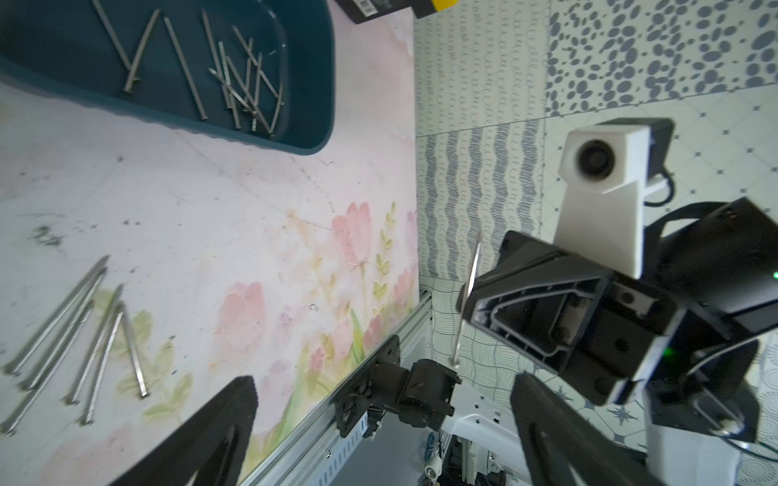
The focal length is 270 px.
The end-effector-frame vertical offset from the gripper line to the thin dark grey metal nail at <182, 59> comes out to 0.108 metres up.
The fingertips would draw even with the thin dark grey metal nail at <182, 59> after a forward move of 0.197 metres.
